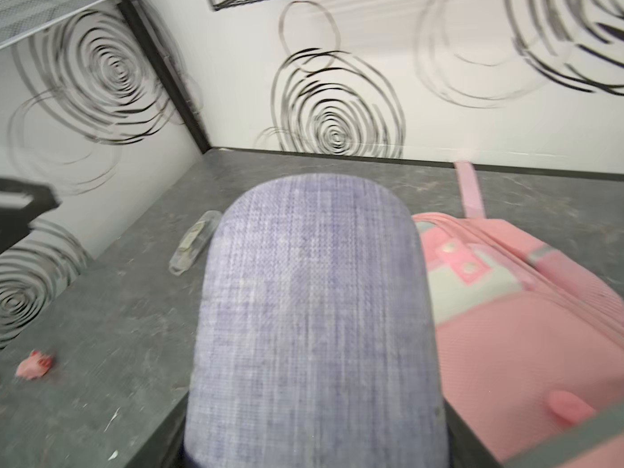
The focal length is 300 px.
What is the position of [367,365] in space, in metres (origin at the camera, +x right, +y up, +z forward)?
(0.012, -0.027, 0.065)

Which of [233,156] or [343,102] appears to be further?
[233,156]

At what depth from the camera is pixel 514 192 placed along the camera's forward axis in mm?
455

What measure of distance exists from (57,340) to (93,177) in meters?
0.338

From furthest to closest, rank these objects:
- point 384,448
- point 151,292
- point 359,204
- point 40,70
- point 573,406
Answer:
point 40,70
point 151,292
point 573,406
point 359,204
point 384,448

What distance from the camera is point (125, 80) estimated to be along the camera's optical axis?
2.295 feet

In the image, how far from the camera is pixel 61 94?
23.87 inches

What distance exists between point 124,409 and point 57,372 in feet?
0.544

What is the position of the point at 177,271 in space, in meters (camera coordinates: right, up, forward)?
(-0.244, -0.064, 0.544)

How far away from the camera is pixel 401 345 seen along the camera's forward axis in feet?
0.224

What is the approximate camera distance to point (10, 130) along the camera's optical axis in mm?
554

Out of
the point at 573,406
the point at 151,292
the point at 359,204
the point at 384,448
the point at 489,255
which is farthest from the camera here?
the point at 151,292

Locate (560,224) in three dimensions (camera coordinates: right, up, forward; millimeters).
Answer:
(331, 12, 400)

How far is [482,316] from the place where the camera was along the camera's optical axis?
0.758ft

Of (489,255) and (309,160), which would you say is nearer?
(489,255)

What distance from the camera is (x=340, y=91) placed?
0.591 meters

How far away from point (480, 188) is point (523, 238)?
158 millimetres

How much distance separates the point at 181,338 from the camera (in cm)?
45.1

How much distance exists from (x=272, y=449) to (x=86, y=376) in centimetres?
53.6

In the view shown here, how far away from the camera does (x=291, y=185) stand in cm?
8.8

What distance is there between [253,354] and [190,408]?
2.1 centimetres

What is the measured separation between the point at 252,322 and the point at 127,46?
0.860 metres

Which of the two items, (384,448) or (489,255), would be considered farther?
(489,255)
